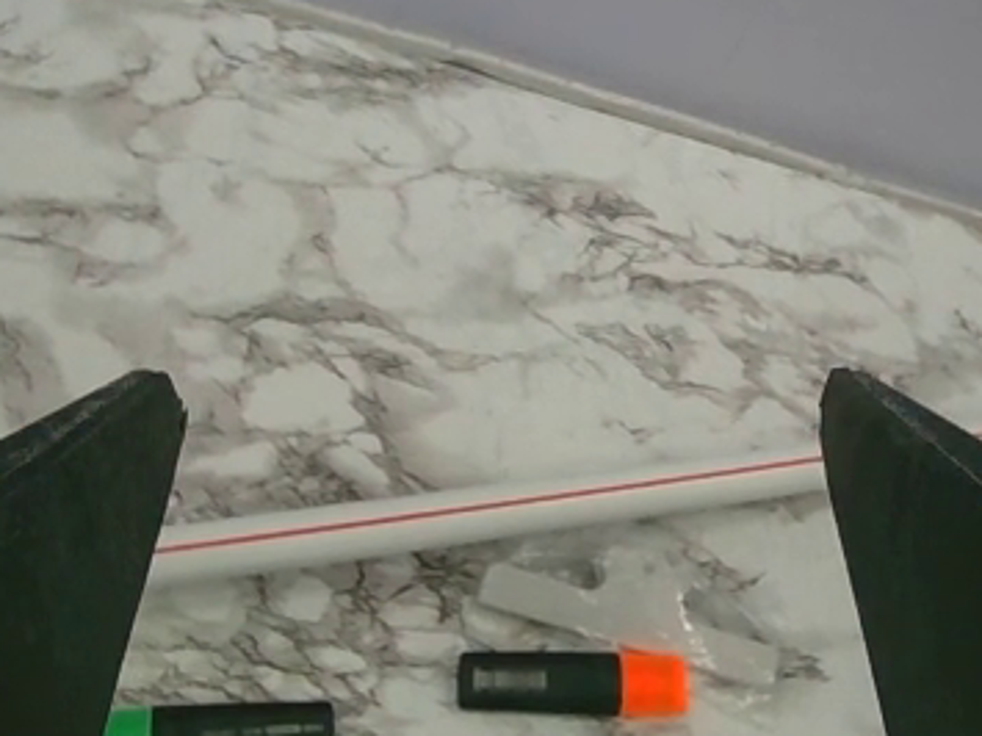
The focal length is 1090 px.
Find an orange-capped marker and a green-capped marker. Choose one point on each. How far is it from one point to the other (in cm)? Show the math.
Orange-capped marker: pixel (573, 682), depth ≈ 48.2 cm
Green-capped marker: pixel (211, 734), depth ≈ 43.3 cm
Offset across the image ≈ 14.7 cm
Depth offset = 48.2 - 43.3 = 4.9 cm
Straight-line distance = √(offset across the image² + depth offset²) = √(14.7² + 4.9²) = 15.5 cm
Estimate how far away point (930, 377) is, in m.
0.65
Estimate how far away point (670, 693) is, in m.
0.49
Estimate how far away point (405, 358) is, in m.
0.57
